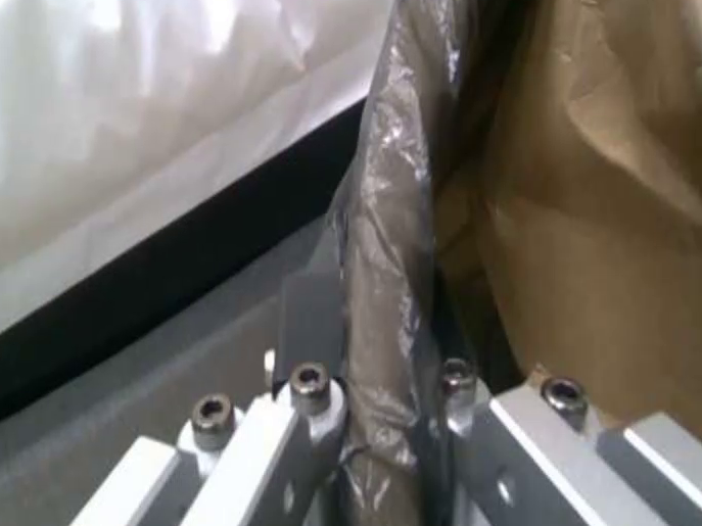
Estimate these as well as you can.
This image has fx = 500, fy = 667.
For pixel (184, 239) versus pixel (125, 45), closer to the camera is pixel (125, 45).
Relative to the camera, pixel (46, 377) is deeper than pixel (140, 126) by 7.1 centimeters.
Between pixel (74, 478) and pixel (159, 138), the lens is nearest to pixel (159, 138).
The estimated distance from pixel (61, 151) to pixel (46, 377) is 17.7 centimeters.
